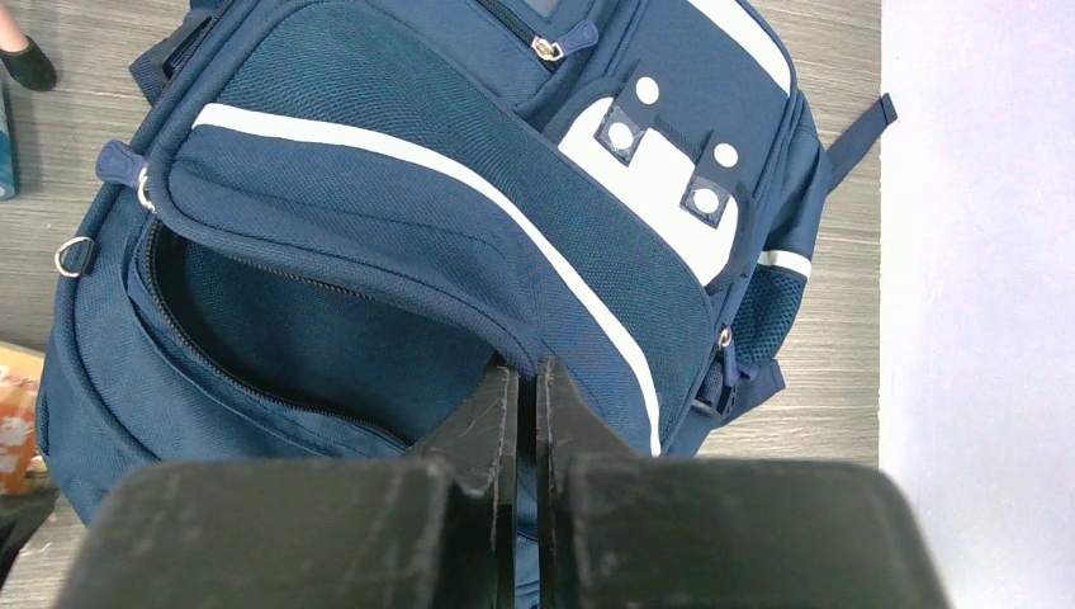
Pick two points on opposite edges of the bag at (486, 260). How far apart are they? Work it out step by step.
Real size ≈ 38.8 cm
Endpoints: (57, 260), (809, 260)
Size in the image = 809 − 57 = 752 px
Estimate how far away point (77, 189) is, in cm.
31.4
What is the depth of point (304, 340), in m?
0.194
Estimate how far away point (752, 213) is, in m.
0.332
